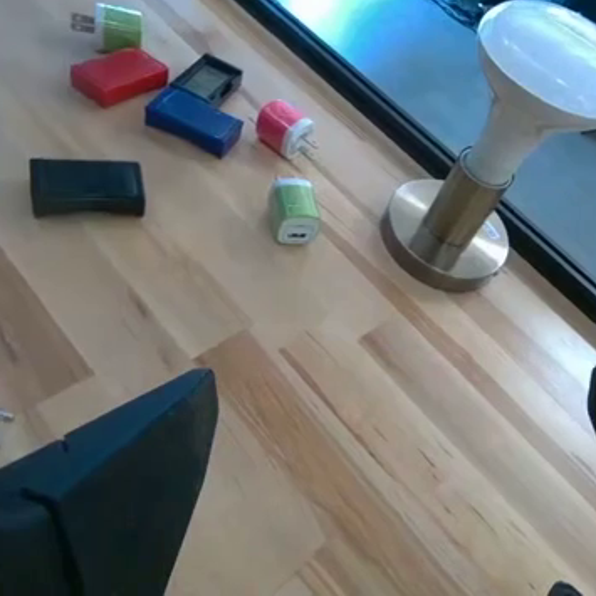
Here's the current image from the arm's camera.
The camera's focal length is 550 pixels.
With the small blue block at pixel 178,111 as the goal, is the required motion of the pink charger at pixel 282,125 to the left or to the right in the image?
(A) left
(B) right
A
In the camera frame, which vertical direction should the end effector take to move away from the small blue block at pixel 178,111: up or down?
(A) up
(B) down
B
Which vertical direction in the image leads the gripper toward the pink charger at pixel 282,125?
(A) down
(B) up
B
